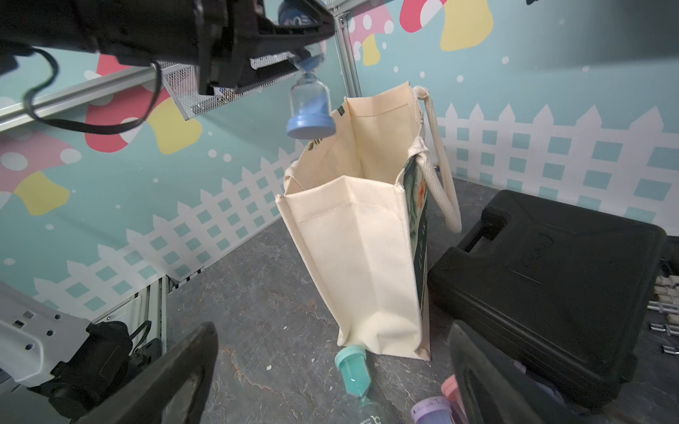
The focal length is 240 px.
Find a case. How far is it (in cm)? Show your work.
Location: (550, 264)
Edge pixels: (521, 362), (561, 203)
Apparent size = sqrt((561 - 521)^2 + (362 - 203)^2) = 164 px
Real size ≈ 20.3 cm
Distance from the camera = focal length * real size / apparent size = 240 * 20.3 / 164 = 29.7 cm
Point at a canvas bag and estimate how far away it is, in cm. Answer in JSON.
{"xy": [352, 257], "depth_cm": 26.8}
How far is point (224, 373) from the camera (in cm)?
36.0
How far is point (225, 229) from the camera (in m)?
0.716
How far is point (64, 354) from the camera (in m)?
0.291
